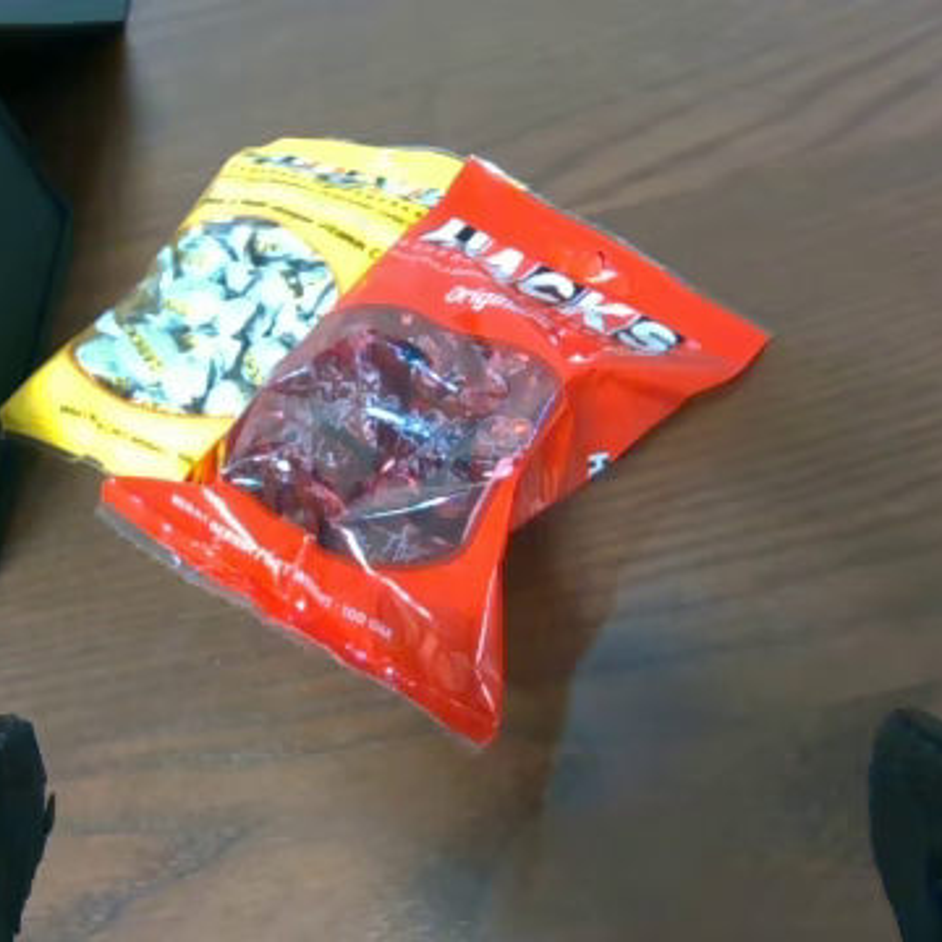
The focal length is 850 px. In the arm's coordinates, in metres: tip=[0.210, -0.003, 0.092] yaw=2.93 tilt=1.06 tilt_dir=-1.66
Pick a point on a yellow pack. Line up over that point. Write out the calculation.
Yellow pack: pixel (307, 208)
Where the gripper would land: (540, 915)
Error right in the image ≈ -0.064 m
Error up in the image ≈ 0.210 m
Image right, in the arm's axes = (cos(yaw), sin(yaw)) = (cos(2.93), sin(2.93)) = (-0.978, 0.210)
Image up, in the arm's axes = (-sin(yaw), cos(yaw)) = (-0.210, -0.978)
Move = error right × image right + error up × image up = -0.064 × (-0.978, 0.210) + 0.210 × (-0.210, -0.978) = (0.018, -0.219) m
Goal = tip + move = (0.210, -0.003) + (0.018, -0.219) = (0.228, -0.222) m
Length of the move = √(0.018² + (-0.219)²) = 0.220 m
Lined up already (within 0.02 m)? 0.220 ≥ 0.02, so no
